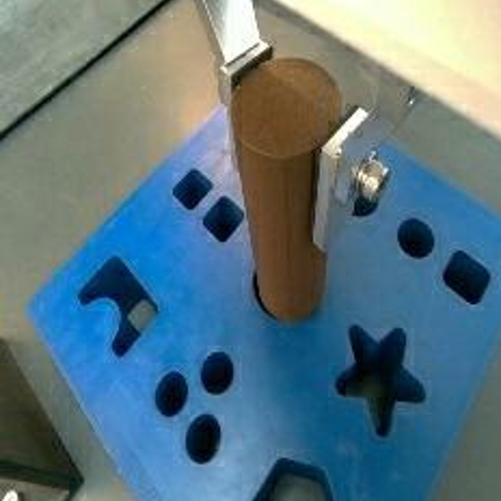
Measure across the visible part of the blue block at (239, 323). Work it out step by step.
Physical size ≈ 24.0 cm
Opposite edges: (79, 253), (460, 421)
Size in the image = √((460 − 79)² + (421 − 253)²) = 416 px
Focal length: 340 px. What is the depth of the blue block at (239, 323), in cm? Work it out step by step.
Depth = focal length × physical size ÷ size in the image = 340 × 24.0 ÷ 416 = 19.6 cm
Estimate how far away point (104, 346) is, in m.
0.20
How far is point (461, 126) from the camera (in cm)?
31.2
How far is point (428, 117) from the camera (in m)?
0.32
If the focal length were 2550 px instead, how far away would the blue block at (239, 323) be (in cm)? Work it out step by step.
Depth = focal length × physical size ÷ size in the image = 2550 × 24.0 ÷ 416 = 147.1 cm
